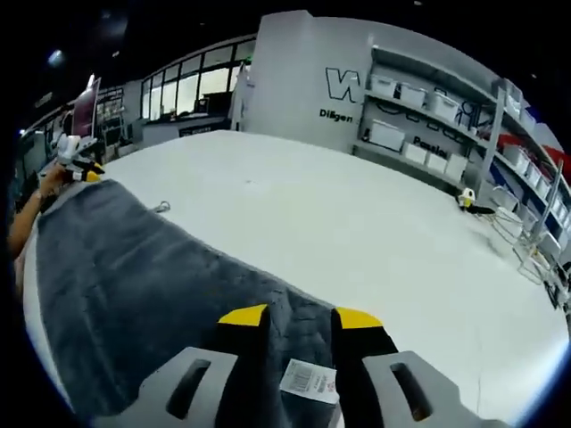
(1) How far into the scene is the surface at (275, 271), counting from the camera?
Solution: approx. 8.4 inches
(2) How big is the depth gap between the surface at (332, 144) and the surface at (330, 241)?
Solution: approx. 83.8 inches
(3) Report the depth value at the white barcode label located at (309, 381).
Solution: approx. 4.2 inches
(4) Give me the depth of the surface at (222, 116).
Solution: approx. 87.1 inches
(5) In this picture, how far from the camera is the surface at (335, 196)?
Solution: approx. 16.1 inches
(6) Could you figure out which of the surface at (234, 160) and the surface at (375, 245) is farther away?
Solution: the surface at (234, 160)
